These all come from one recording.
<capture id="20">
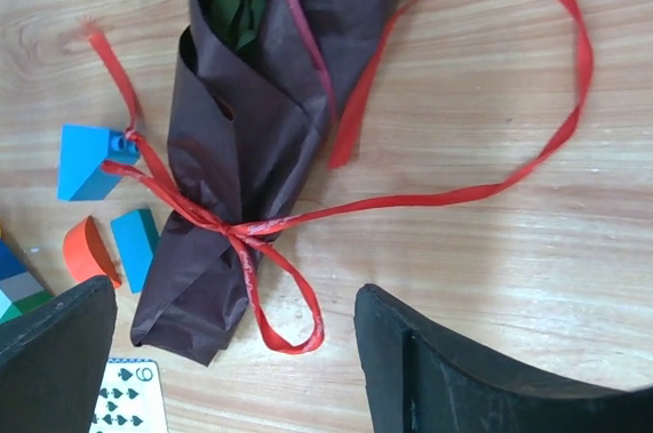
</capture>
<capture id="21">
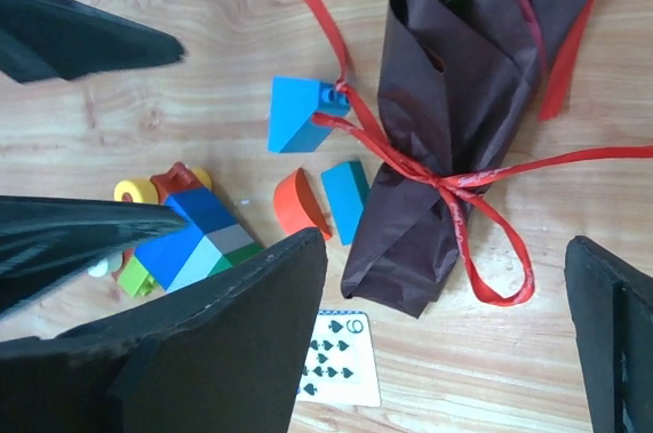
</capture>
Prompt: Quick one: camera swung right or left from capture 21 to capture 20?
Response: right

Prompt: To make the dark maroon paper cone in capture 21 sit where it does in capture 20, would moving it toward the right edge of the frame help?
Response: no

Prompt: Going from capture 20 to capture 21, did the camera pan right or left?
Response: left

